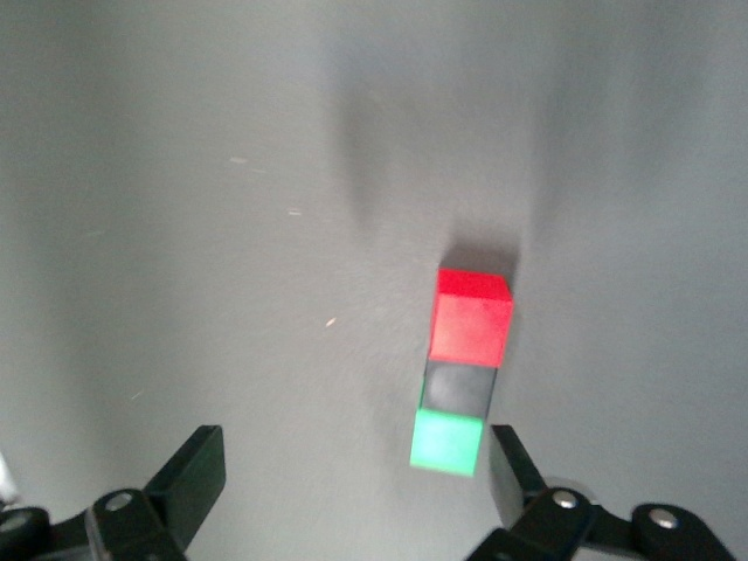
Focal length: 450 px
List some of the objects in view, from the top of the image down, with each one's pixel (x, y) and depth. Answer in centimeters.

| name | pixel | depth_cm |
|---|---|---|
| red block | [471, 311] | 21.2 |
| green block | [444, 442] | 24.7 |

